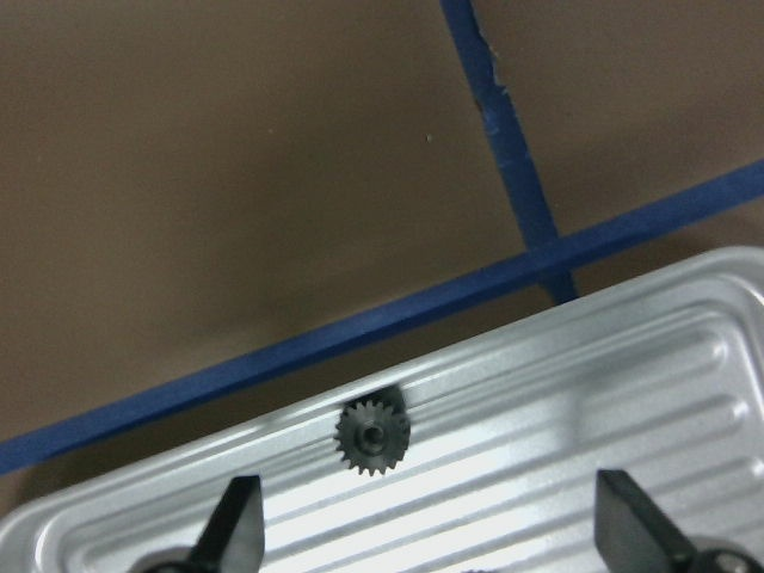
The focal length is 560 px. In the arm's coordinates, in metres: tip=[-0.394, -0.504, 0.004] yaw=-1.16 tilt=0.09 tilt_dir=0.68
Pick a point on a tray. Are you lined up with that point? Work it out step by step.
Tray: at (670, 293)
Going straight down, the gripper lands at: (423, 473)
Offset right in the image ~ 0.071 m
Offset up in the image ~ 0.054 m
Image right, in the arm's axes = (cos(yaw), sin(yaw)) = (cos(-1.16), sin(-1.16)) = (0.399, -0.917)
Image up, in the arm's axes = (-sin(yaw), cos(yaw)) = (0.917, 0.399)
Move = offset right * image right + offset up * image up = 0.071 * (0.399, -0.917) + 0.054 * (0.917, 0.399) = (0.078, -0.044) m
Target = tip + move = (-0.394, -0.504) + (0.078, -0.044) = (-0.316, -0.548) m
Distance to move = sqrt(0.078**2 + (-0.044)**2) = 0.090 m
Lined up (within 0.02 m)? 0.090 >= 0.02, so no
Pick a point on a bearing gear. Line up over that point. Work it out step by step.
Bearing gear: at (370, 436)
Going straight down, the gripper lands at: (423, 473)
Offset right in the image ~ -0.016 m
Offset up in the image ~ 0.013 m
Image right, in the arm's axes = (cos(yaw), sin(yaw)) = (cos(-1.16), sin(-1.16)) = (0.399, -0.917)
Image up, in the arm's axes = (-sin(yaw), cos(yaw)) = (0.917, 0.399)
Move = offset right * image right + offset up * image up = -0.016 * (0.399, -0.917) + 0.013 * (0.917, 0.399) = (0.006, 0.020) m
Target = tip + move = (-0.394, -0.504) + (0.006, 0.020) = (-0.388, -0.484) m
Distance to move = sqrt(0.006**2 + 0.020**2) = 0.021 m
Lined up before moving (within 0.02 m)? 0.021 >= 0.02, so no
